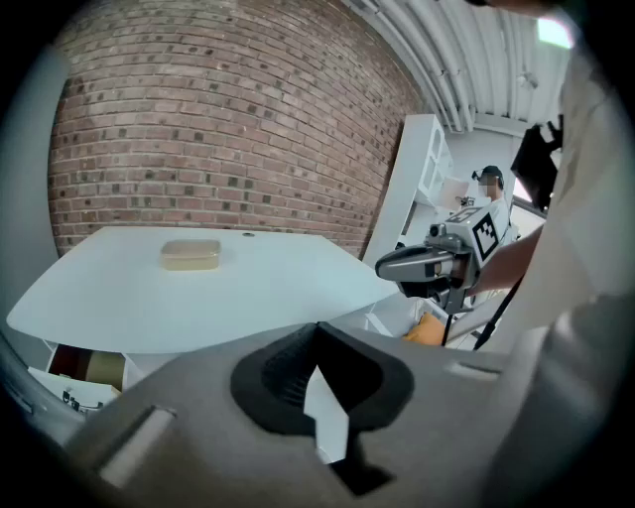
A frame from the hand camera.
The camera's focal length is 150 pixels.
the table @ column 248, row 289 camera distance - 34.9cm
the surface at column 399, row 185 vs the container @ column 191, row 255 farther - The surface at column 399, row 185
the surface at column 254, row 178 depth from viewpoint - 65.6cm
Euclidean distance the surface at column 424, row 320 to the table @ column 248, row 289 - 87.0cm
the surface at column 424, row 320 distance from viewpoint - 67.8cm
